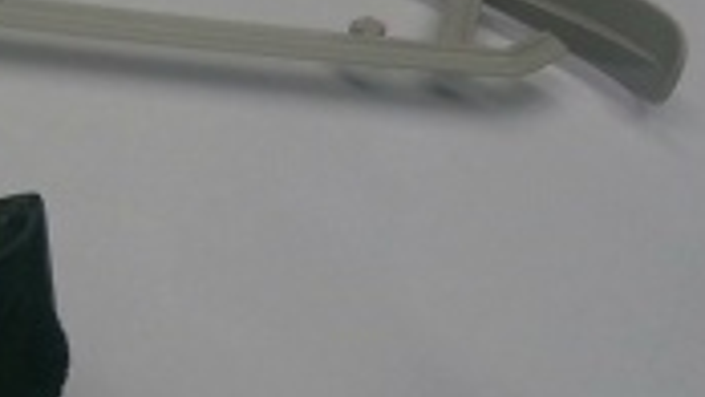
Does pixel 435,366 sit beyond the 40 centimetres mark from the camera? No.
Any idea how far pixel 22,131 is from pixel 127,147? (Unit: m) About 0.024 metres.
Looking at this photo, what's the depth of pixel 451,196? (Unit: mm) About 223 millimetres.
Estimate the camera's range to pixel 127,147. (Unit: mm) About 208 millimetres.
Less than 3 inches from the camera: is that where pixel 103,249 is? No.
